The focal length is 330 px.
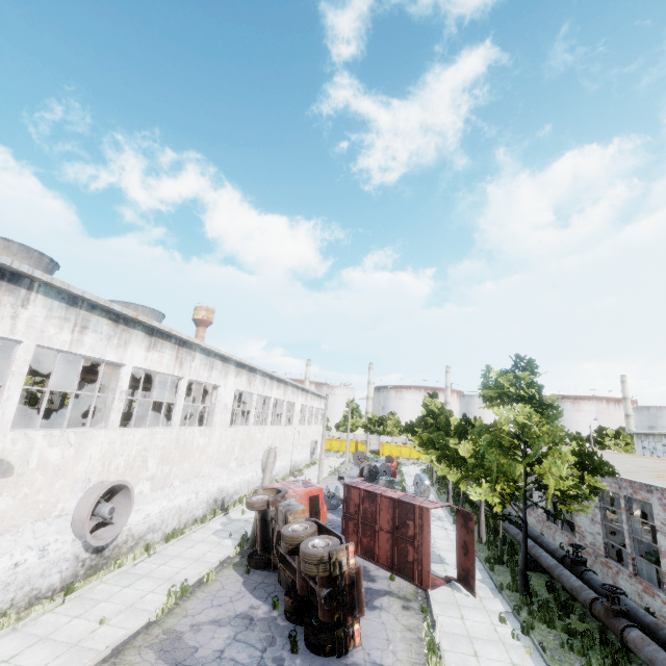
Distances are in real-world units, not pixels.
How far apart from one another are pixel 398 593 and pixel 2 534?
44.2 feet

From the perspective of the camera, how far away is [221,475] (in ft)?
72.4

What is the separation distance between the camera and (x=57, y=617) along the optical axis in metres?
10.1

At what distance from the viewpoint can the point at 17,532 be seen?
33.0ft

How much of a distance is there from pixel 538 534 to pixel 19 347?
24708 millimetres

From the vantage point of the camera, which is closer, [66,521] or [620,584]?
[66,521]

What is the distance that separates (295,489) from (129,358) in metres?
9.56

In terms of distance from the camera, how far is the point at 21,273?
9.75 meters

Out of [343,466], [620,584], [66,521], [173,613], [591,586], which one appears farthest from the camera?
[343,466]

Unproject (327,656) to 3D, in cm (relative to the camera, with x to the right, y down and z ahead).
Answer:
(-16, 909, 937)

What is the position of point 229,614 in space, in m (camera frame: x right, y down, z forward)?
(-3.42, 9.29, 10.99)

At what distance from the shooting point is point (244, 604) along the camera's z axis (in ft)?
38.2

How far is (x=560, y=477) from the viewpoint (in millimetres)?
13000

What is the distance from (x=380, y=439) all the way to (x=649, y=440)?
44681 mm

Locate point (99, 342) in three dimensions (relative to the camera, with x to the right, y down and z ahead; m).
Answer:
(-8.86, 0.38, 12.63)

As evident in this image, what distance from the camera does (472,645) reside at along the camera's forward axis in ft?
34.2

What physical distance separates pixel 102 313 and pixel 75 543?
8.34 metres

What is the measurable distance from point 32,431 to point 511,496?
60.2ft

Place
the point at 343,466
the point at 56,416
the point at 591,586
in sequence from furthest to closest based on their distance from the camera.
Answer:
the point at 343,466 → the point at 56,416 → the point at 591,586

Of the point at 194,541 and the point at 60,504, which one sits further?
the point at 194,541

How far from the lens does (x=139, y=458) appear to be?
48.8 ft

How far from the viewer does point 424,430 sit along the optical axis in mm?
31875
